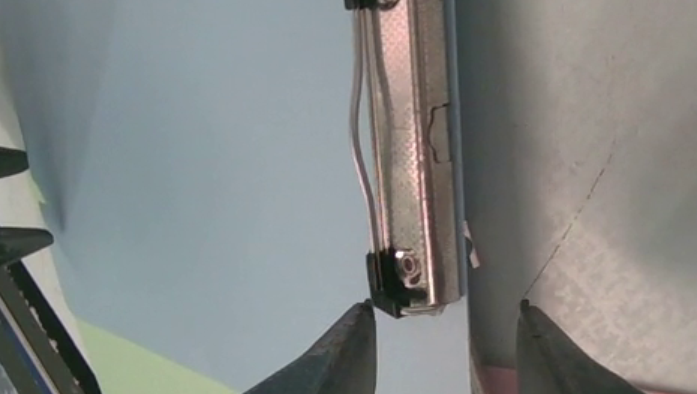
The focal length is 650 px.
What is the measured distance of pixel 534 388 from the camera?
0.11 m

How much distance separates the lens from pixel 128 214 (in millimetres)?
329

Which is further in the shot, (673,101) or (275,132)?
(275,132)

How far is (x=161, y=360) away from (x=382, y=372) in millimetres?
171

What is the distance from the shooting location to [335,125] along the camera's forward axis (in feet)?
0.67

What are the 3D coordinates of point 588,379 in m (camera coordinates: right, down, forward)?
(0.036, 0.027, 0.091)

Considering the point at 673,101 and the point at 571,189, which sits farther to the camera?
the point at 571,189

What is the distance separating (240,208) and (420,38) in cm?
12.0

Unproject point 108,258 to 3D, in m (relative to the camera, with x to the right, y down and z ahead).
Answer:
(-0.123, 0.033, 0.358)

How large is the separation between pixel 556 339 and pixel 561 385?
0.91 inches

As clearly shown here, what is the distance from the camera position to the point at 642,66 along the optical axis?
0.14 meters

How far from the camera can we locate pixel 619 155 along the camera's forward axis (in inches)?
5.63

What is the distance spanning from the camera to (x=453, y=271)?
169mm

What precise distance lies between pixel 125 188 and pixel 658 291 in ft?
0.83

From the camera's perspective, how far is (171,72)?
0.27 metres

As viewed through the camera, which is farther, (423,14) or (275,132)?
(275,132)

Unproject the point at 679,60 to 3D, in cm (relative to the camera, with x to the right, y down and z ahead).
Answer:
(7.0, -2.9, 12.9)

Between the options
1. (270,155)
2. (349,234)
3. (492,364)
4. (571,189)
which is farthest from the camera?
(270,155)

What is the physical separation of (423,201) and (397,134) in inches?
0.72

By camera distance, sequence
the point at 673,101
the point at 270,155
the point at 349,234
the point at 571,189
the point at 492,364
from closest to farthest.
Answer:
the point at 673,101, the point at 571,189, the point at 492,364, the point at 349,234, the point at 270,155

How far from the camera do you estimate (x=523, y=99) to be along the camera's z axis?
159mm

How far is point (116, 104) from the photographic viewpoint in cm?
31.0

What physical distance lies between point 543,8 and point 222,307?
0.19 m
